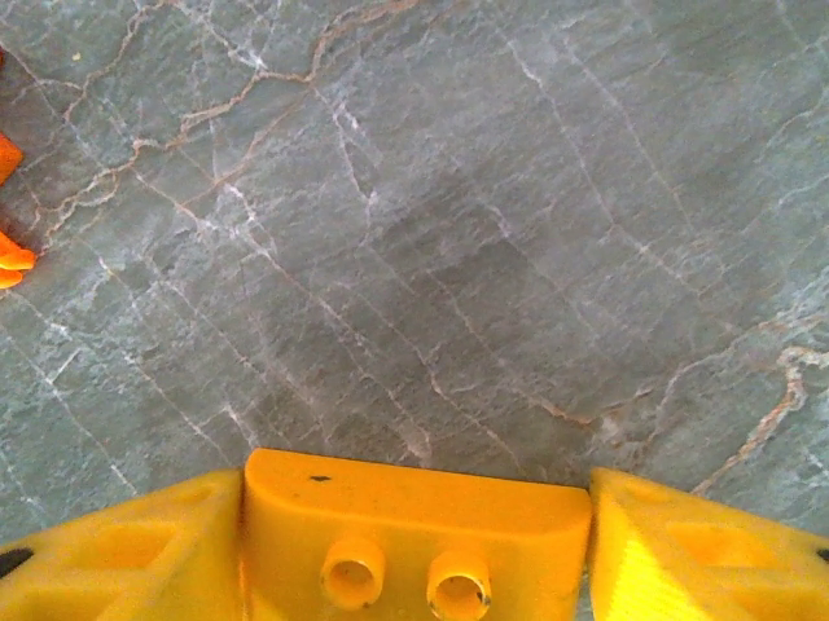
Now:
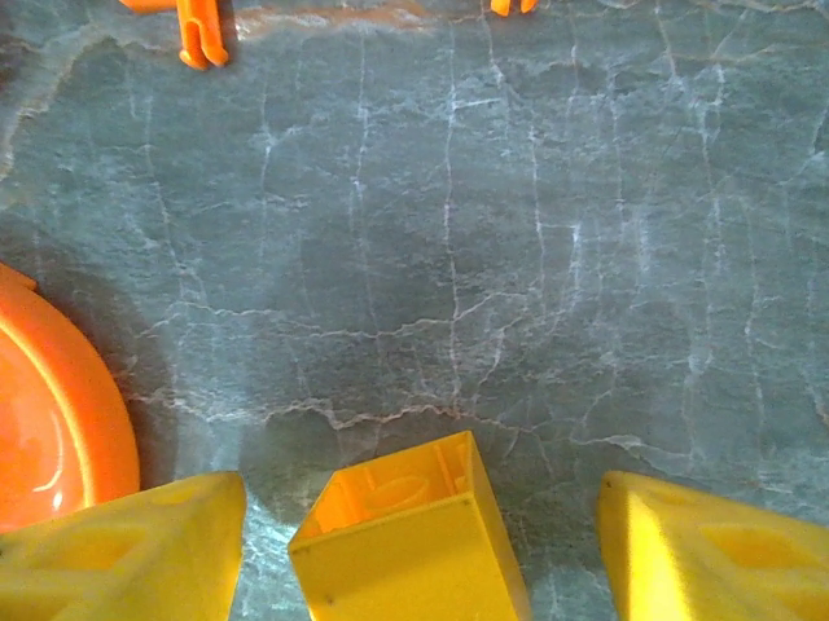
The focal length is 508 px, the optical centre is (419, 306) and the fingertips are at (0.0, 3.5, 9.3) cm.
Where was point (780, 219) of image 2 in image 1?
[387, 275]
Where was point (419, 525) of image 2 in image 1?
out of view
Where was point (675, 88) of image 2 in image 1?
[208, 231]
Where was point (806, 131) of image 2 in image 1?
[345, 184]
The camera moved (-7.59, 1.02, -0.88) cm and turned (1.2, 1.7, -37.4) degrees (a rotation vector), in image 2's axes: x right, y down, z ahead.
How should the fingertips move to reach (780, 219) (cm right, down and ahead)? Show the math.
In image 1: (387, 275)
Lens distortion: small
Corrected for the turn = (387, 275) rotated by (-1.2, -1.7, 37.4) degrees = (395, 267)
Disparity in x = 395 - 780 = -385 px
Pixels from centre = 395 - 419 = -24 px
Depth = (focal length · move right - pixels from centre · move ahead) / disparity = (508 · (-7.59) - (-24) · (-0.88)) / (-385) = (-3855.72 - 21.12) / (-385) = -3876.84 / (-385) = 10.1 cm
Right of the camera = (x - centre x) · depth / focal length = (780 - 419) · 10.1 / 508 = 7.2 cm
Down from the camera = (y - centre y) · depth / focal length = (219 - 306) · 10.1 / 508 = -1.7 cm
From the fingertips = (right, down, depth) - fingertips = (7.2, -1.7, 10.1) - (0.0, 3.5, 9.3) = (7.2, -5.2, 0.8) cm
Between the fingers? no
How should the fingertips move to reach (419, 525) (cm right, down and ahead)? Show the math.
In image 1: out of view, so can't triangulate
Depth ≈ 7.8 cm
Right of the camera = (x - centre x) · depth / focal length = (419 - 419) · 7.8 / 508 = 0.0 cm
Down from the camera = (y - centre y) · depth / focal length = (525 - 306) · 7.8 / 508 = 3.4 cm
From the fingertips = (right, down, depth) - fingertips = (0.0, 3.4, 7.8) - (0.0, 3.5, 9.3) = (0.0, -0.1, -1.5) cm
Between the fingers? yes
